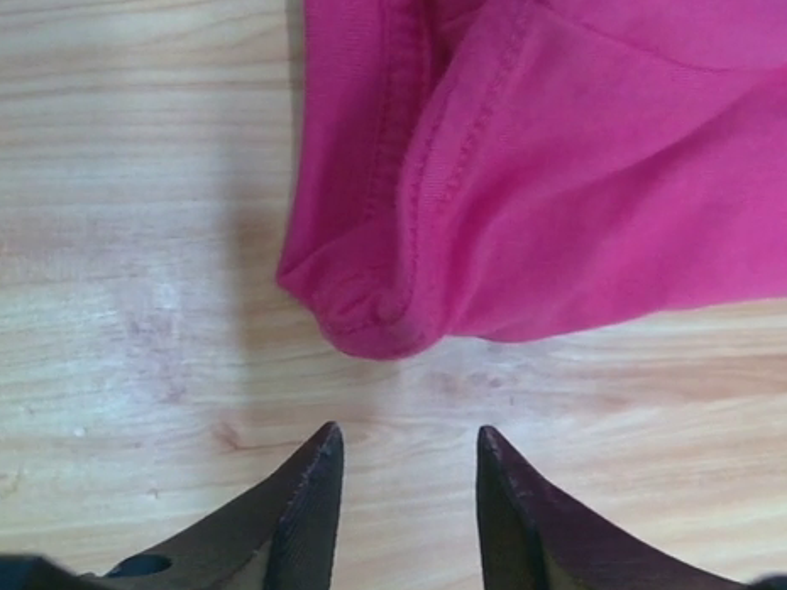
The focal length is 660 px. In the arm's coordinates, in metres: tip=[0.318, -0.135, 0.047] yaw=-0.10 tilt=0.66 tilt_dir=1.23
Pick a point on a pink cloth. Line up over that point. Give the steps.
Pink cloth: at (564, 139)
Going straight down, the gripper lands at: (383, 400)
Error right in the picture ≈ 0.033 m
Error up in the picture ≈ 0.068 m
Picture right, in the arm's axes = (cos(yaw), sin(yaw)) = (cos(-0.10), sin(-0.10)) = (0.995, -0.100)
Picture up, in the arm's axes = (-sin(yaw), cos(yaw)) = (0.100, 0.995)
Move = error right × picture right + error up × picture up = 0.033 × (0.995, -0.100) + 0.068 × (0.100, 0.995) = (0.040, 0.064) m
Target = tip + move = (0.318, -0.135) + (0.040, 0.064) = (0.358, -0.071) m
Length of the move = √(0.040² + 0.064²) = 0.075 m
Already lined up (within 0.02 m)? 0.075 ≥ 0.02, so no
